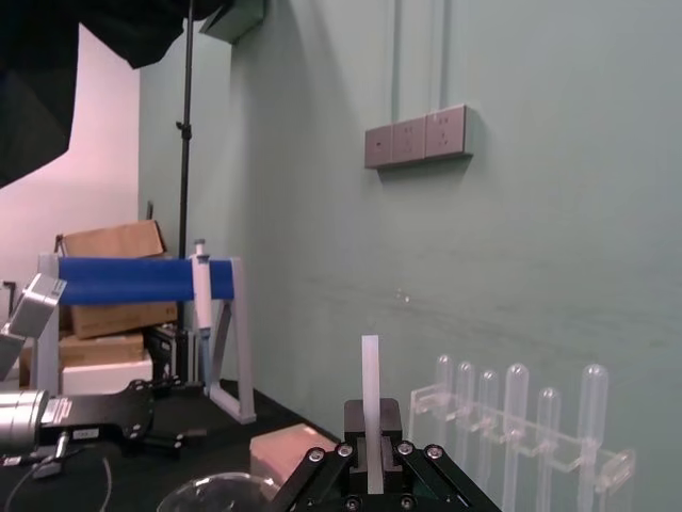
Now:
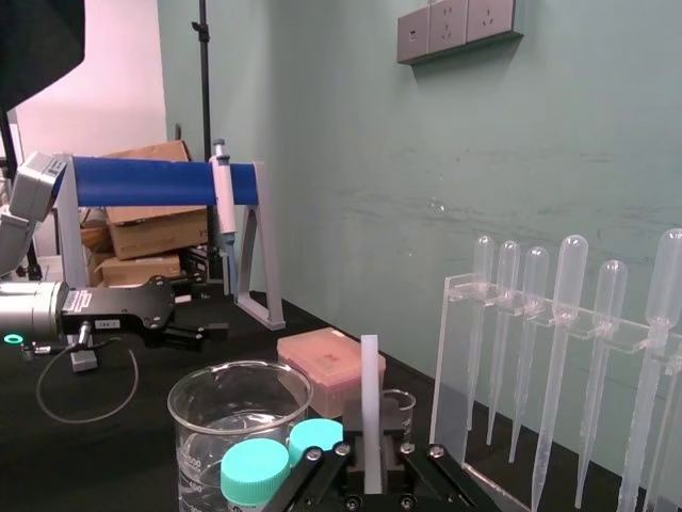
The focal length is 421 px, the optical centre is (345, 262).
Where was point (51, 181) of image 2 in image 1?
[53, 303]
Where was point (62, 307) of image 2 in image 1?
[41, 418]
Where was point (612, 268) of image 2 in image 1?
[548, 395]
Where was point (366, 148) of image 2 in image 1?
[335, 240]
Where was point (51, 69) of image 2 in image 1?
[35, 158]
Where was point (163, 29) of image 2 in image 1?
[143, 115]
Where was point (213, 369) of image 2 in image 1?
[195, 483]
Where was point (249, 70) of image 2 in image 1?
[226, 161]
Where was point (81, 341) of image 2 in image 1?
[59, 454]
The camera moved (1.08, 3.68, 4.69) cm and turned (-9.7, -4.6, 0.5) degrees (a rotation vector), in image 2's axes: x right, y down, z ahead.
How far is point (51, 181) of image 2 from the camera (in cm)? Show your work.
Match in image 1: (53, 303)
Lens distortion: small
Corrected for the turn = (53, 303) rotated by (9.7, 4.6, -0.5) degrees = (101, 234)
Disparity in y = 234 - 181 = 53 px
Pixels from centre = 234 - 262 = -28 px
Depth = (focal length * move down - pixels from centre * move ahead) / disparity = (421 * 3.68 - (-28) * 4.69) / 53 = (1549.28 - (-131.32)) / 53 = 1680.6 / 53 = 31.7 cm
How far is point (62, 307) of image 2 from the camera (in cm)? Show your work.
Match in image 1: (41, 418)
Lens distortion: small
Corrected for the turn = (41, 418) rotated by (9.7, 4.6, -0.5) degrees = (103, 338)
Disparity in x = 103 - 62 = 41 px
Pixels from centre = 103 - 345 = -242 px
Depth = (focal length * move right - pixels from centre * move ahead) / disparity = (421 * 1.08 - (-242) * 4.69) / 41 = (454.68 - (-1134.98)) / 41 = 1589.66 / 41 = 38.8 cm
